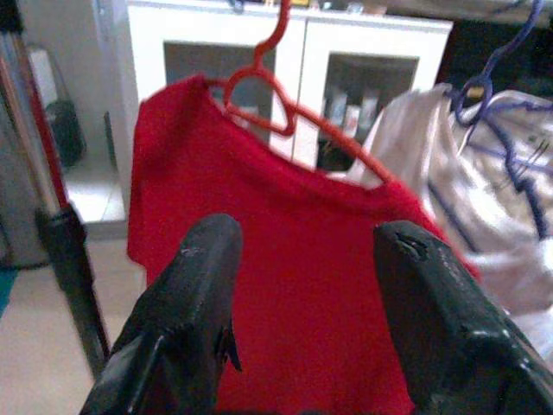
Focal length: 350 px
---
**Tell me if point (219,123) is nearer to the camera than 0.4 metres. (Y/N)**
Y.

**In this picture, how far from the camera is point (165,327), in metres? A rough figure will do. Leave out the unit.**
0.06

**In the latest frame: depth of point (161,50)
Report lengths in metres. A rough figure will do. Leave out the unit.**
0.69

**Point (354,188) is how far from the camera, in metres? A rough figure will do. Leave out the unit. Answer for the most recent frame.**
0.20

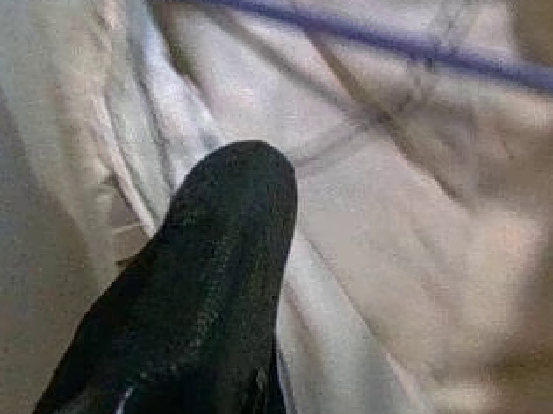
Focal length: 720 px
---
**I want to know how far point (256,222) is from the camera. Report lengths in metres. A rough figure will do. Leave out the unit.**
0.08

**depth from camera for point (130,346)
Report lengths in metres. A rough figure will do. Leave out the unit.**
0.07

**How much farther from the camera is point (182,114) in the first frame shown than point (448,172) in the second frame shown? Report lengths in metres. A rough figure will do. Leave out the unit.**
0.08

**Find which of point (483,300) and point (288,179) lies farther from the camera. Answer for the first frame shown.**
point (288,179)

